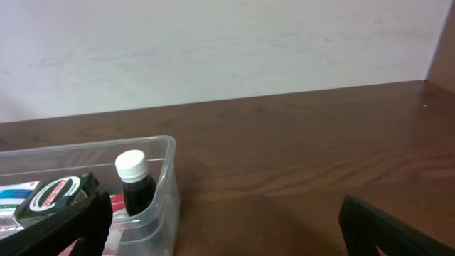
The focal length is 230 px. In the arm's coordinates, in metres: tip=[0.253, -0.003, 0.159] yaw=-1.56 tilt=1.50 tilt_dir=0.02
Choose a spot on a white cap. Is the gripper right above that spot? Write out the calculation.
White cap: pixel (131, 166)
Going straight down, the gripper lands: below the picture
Offset right in the picture ≈ -0.098 m
Offset up in the picture ≈ 0.107 m
Picture right, in the arm's axes = (cos(yaw), sin(yaw)) = (cos(-1.56), sin(-1.56)) = (0.011, -1.000)
Picture up, in the arm's axes = (-sin(yaw), cos(yaw)) = (1.000, 0.011)
Move = offset right × picture right + offset up × picture up = -0.098 × (0.011, -1.000) + 0.107 × (1.000, 0.011) = (0.106, 0.099) m
Goal = tip + move = (0.253, -0.003) + (0.106, 0.099) = (0.359, 0.096) m
Length of the move = √(0.106² + 0.099²) = 0.145 m
Lined up (within 0.02 m)? 0.145 ≥ 0.02, so no
